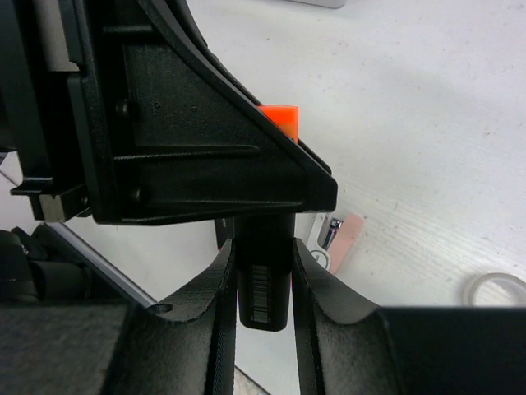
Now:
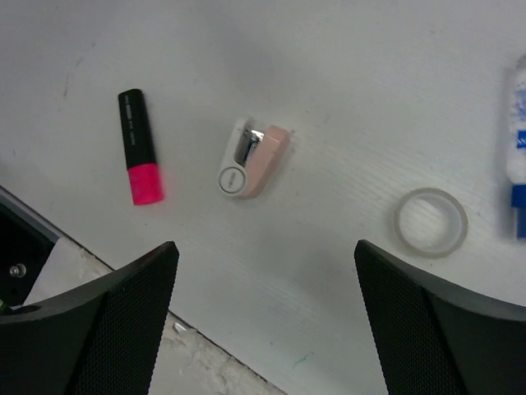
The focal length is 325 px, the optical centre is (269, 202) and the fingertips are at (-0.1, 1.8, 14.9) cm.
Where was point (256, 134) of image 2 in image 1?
[336, 221]
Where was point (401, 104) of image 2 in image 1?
[463, 194]
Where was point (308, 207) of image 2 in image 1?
[382, 286]
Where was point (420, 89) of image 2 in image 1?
[480, 182]
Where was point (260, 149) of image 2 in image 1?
[339, 234]
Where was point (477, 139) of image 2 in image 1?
out of view
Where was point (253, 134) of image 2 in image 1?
[333, 220]
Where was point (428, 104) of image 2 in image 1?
[489, 195]
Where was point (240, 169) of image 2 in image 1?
[323, 252]
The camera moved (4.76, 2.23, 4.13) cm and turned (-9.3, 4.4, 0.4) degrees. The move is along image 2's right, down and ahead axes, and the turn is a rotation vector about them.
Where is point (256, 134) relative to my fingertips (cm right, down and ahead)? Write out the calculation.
Same point in image 1: (336, 221)
Lens distortion: small
Corrected for the turn = (336, 221) rotated by (9.3, -4.4, -0.4) degrees = (310, 168)
Parallax in x = 310 − 256 = 54 px
Pixels from centre = 310 − 269 = 41 px
Depth = (focal length × move right − pixels from centre × move ahead) / parallax = (325 × 4.76 − 41 × 4.13) / 54 = (1547 − 169.33) / 54 = 1377.67 / 54 = 25.5 cm
Right of the camera = (x − centre x) × depth / focal length = (256 − 269) × 25.5 / 325 = -1.0 cm
Down from the camera = (y − centre y) × depth / focal length = (134 − 202) × 25.5 / 325 = -5.3 cm
From the fingertips = (right, down, depth) − fingertips = (-1.0, -5.3, 25.5) − (-0.1, 1.8, 14.9) = (-0.9, -7.1, 10.6) cm
Is that point where the fingertips would close? no
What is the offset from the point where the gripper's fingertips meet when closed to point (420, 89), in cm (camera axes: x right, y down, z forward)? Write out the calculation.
Same point in image 1: (480, 182)
Lens distortion: small
Corrected for the turn = (480, 182) rotated by (9.3, -4.4, -0.4) degrees = (450, 129)
Parallax in y = 129 − 89 = 40 px
Pixels from centre = 129 − 202 = -73 px
Depth = (focal length × move down − pixels from centre × move ahead) / parallax = (325 × 2.23 − (-73) × 4.13) / 40 = (724.75 − (-301.49)) / 40 = 1026.24 / 40 = 25.7 cm
Right of the camera ≈ 12.1 cm
Down from the camera ≈ -9.1 cm
From the fingertips = (right, down, depth) − fingertips = (12.1, -9.1, 25.7) − (-0.1, 1.8, 14.9) = (12.2, -10.9, 10.8) cm
Is that point where the fingertips would close? no
